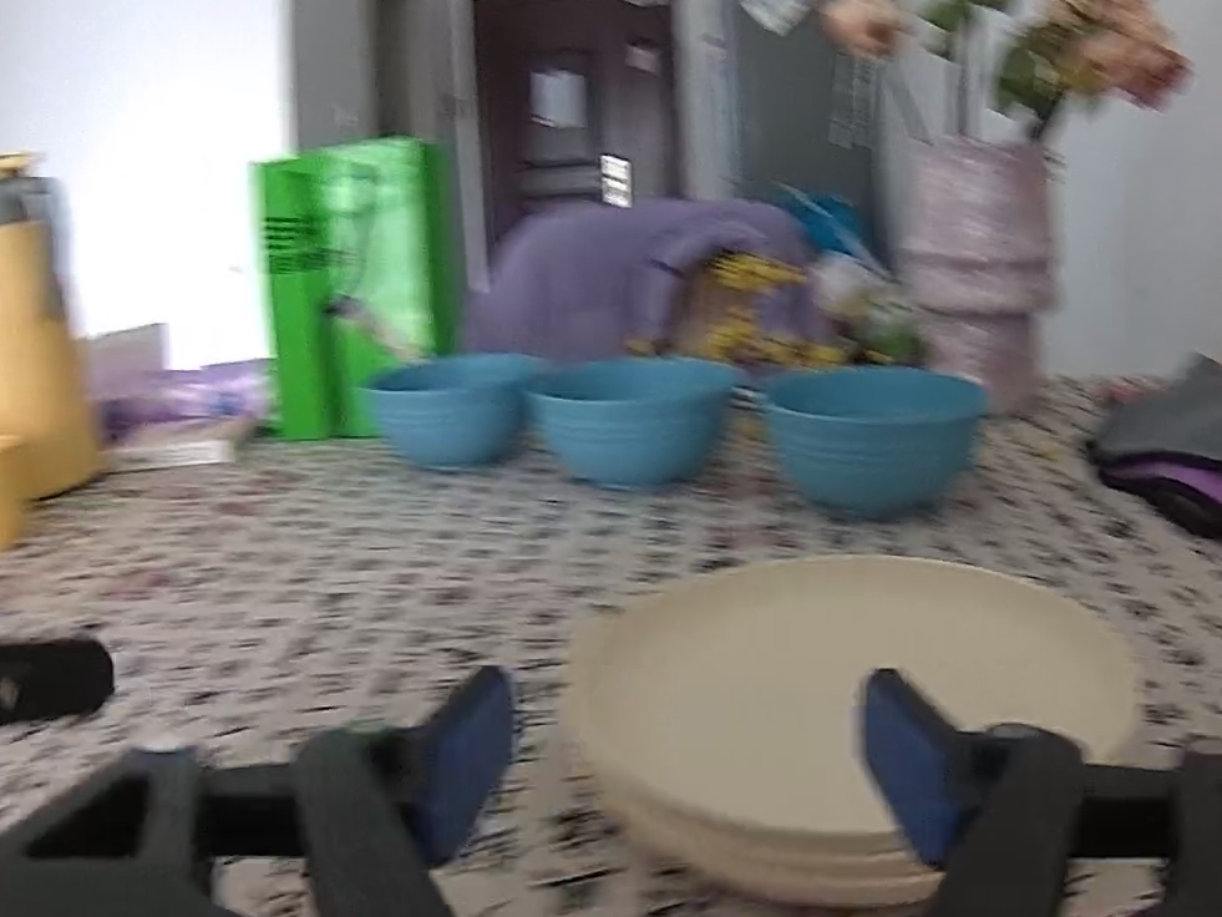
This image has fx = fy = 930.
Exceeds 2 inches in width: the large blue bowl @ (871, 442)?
yes

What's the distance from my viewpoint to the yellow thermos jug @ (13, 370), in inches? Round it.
about 26 inches

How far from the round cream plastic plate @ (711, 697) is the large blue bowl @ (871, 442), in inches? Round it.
about 8 inches

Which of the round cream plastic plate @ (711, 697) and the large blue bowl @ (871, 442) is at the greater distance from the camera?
the large blue bowl

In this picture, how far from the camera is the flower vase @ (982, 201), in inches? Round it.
about 29 inches

